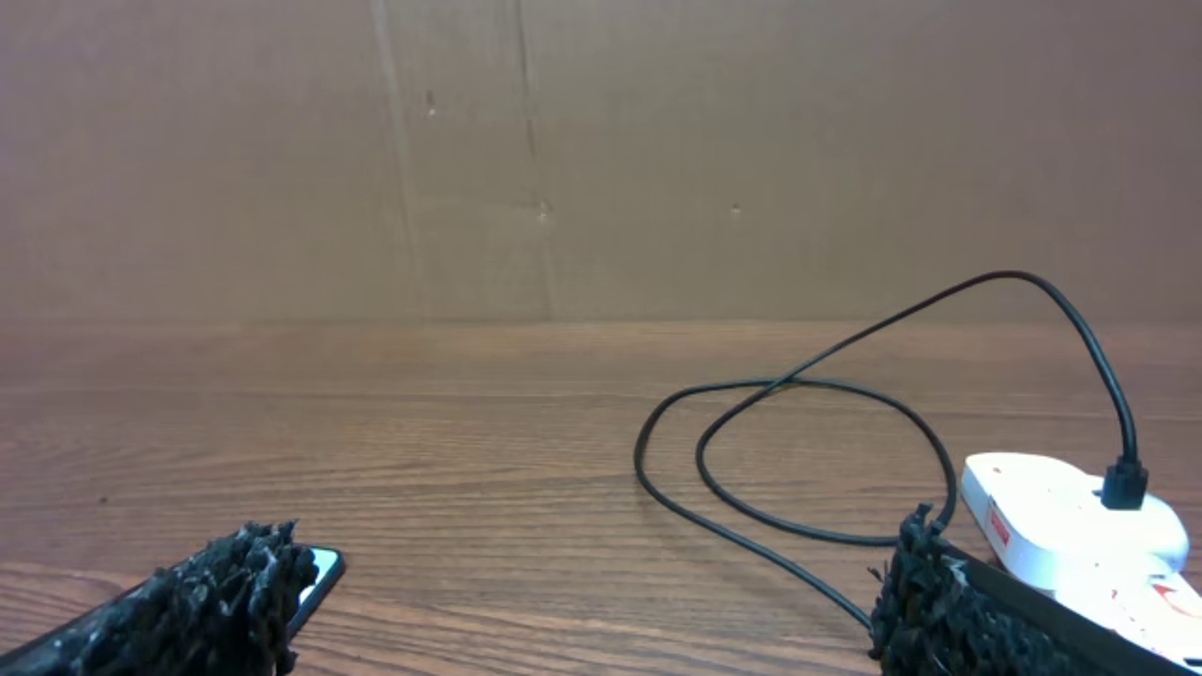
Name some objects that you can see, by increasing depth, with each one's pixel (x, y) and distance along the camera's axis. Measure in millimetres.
1. black power cable: [1124, 487]; 264 mm
2. white power strip: [1045, 519]; 278 mm
3. smartphone: [329, 562]; 345 mm

